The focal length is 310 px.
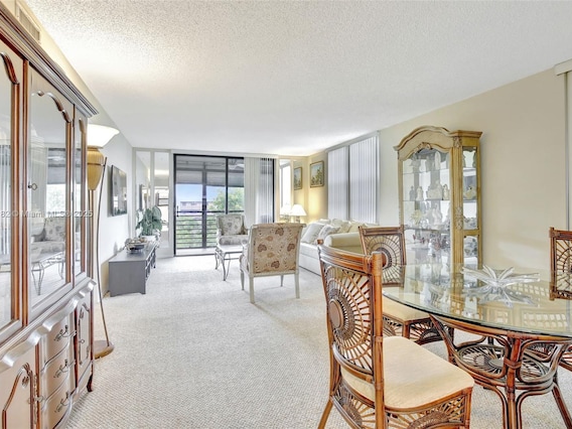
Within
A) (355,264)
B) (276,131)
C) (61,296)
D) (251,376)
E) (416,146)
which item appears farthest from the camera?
(276,131)

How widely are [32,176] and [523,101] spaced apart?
3973 millimetres

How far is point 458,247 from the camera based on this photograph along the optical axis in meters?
3.44

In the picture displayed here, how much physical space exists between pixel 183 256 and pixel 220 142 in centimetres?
285

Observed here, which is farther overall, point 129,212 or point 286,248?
point 129,212

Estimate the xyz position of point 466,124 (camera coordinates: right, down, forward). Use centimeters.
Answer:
(215, -107, 371)

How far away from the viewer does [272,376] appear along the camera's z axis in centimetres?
217

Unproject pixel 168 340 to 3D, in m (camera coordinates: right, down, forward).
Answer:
(-1.03, 1.11, 2.74)

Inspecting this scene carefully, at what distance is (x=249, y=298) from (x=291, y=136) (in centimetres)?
316

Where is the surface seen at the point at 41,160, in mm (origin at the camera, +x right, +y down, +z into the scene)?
(-1078, -238, 1376)

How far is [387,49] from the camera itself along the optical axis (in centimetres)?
249

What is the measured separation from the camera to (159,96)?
3.59m

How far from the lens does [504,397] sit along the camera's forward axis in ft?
4.97

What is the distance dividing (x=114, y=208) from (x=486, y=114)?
16.4ft

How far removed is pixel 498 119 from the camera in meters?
3.33

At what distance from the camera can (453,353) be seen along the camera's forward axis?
1.77m

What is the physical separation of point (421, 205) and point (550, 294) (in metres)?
2.37

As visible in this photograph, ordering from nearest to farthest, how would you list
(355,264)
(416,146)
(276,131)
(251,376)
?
(355,264) → (251,376) → (416,146) → (276,131)

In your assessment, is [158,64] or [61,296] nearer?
[61,296]

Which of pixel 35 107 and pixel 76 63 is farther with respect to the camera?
pixel 76 63

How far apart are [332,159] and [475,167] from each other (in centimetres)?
359

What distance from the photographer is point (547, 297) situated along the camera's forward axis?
1709 mm

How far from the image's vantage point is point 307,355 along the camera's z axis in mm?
2465
